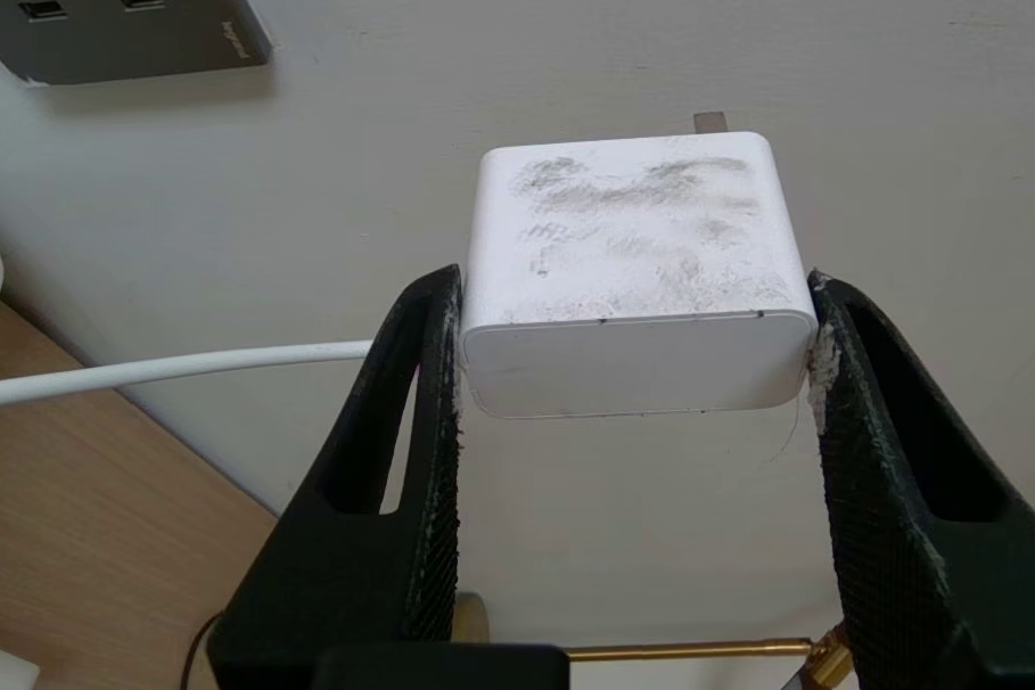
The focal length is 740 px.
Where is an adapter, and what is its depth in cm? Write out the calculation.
Location: (632, 272)
Opposite edges: (465, 284), (801, 268)
Span in pixels = √((801 − 465)² + (284 − 268)²) = 336 px
Physical span ≈ 5.5 cm
Distance from the camera = focal length × physical span ÷ span in pixels = 740 × 5.5 ÷ 336 = 12.1 cm
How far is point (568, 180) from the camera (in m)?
0.14
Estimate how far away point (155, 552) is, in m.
0.44
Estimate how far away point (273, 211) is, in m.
0.27
